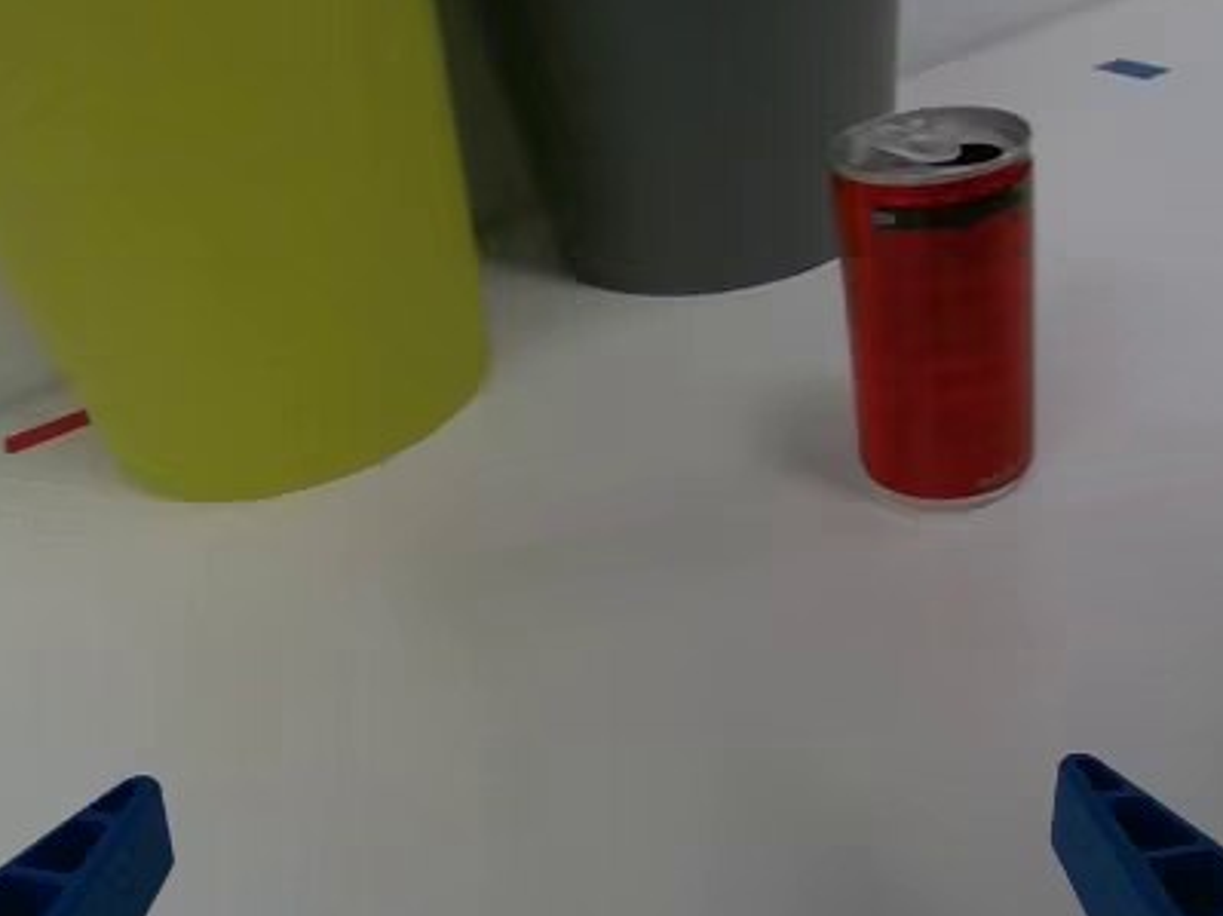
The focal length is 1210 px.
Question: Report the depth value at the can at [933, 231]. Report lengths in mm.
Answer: approximately 305 mm

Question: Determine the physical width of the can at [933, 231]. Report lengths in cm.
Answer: approximately 4.9 cm

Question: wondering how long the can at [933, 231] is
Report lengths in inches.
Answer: approximately 4.4 in

